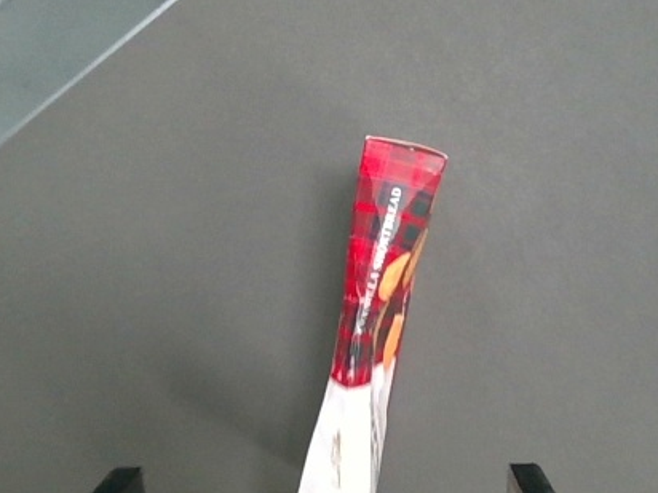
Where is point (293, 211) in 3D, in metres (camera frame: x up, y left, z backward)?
(0.023, 0.023, -0.408)

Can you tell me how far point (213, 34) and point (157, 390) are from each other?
236 mm

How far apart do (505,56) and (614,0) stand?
79 millimetres

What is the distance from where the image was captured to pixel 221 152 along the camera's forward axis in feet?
1.34

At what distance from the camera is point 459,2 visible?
0.40 metres

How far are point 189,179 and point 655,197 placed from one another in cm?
30.6

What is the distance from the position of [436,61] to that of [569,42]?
0.09 metres

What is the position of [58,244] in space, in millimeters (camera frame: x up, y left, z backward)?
(1, 177, -419)

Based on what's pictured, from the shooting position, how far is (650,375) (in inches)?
15.61

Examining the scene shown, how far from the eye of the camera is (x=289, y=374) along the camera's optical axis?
411mm

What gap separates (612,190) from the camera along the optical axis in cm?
39.6

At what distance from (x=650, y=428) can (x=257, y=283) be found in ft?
0.92

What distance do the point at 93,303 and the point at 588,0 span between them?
0.38 meters

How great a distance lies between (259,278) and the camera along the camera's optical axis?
0.41 meters

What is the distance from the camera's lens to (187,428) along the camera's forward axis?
41.7 cm

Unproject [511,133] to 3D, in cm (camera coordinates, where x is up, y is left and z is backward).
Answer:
(7.4, -11.9, -39.9)

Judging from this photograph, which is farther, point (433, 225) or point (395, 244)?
point (433, 225)

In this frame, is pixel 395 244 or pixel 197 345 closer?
pixel 395 244

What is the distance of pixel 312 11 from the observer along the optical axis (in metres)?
0.41

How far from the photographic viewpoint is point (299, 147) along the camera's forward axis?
40.7 centimetres

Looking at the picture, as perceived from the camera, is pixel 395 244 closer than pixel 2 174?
Yes
